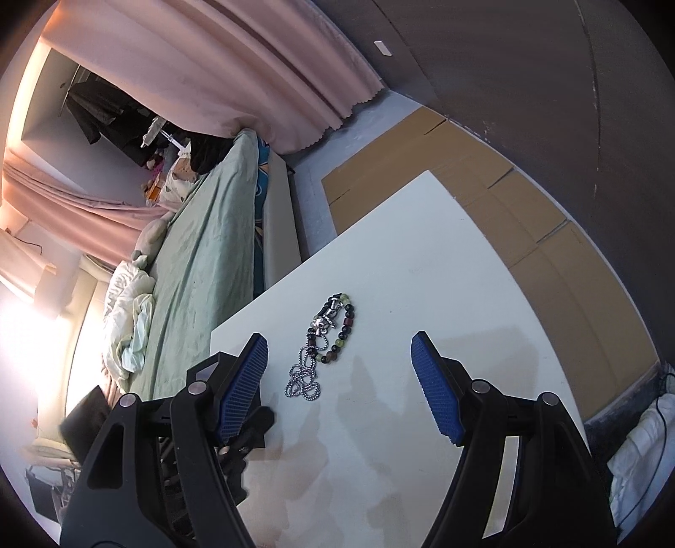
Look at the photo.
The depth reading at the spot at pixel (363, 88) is 126.4 cm.
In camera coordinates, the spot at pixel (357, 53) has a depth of 109.8 cm.
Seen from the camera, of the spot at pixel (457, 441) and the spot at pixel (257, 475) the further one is the spot at pixel (257, 475).
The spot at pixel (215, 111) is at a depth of 113.7 cm.
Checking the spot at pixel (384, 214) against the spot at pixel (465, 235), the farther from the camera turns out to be the spot at pixel (384, 214).
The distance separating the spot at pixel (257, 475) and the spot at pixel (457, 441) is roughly 29.0 cm.
